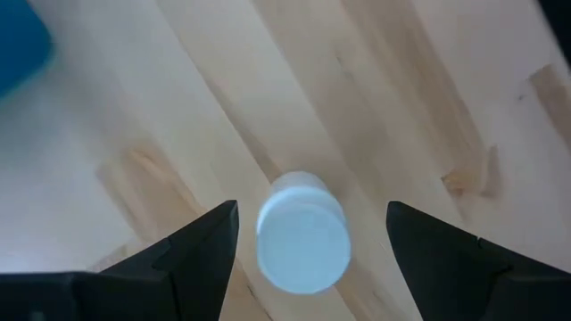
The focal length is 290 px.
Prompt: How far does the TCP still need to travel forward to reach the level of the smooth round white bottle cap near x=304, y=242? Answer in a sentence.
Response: The smooth round white bottle cap near x=304, y=242 lies ahead of the gripper tips, along the gripper axis, by 0.009 metres.

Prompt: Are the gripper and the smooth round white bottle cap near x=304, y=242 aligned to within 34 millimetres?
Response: Yes

